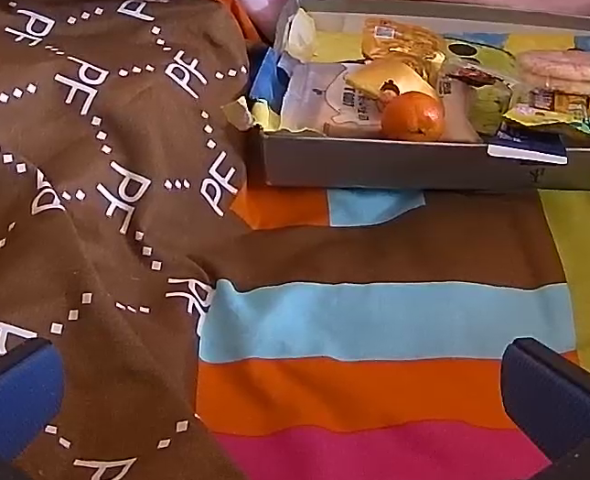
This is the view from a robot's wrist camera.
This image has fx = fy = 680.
### Which sits further from the lens, the surface at (527,291) or the surface at (93,292)? Tell me briefly.
The surface at (527,291) is further away.

### 30 inches — is the surface at (312,362) closer than that to the camera? Return a boolean.
True

### Measure the surface at (93,292) to the surface at (363,313), straight line. Report lengths in inches. Tell me briefly.
5.3 inches or so.

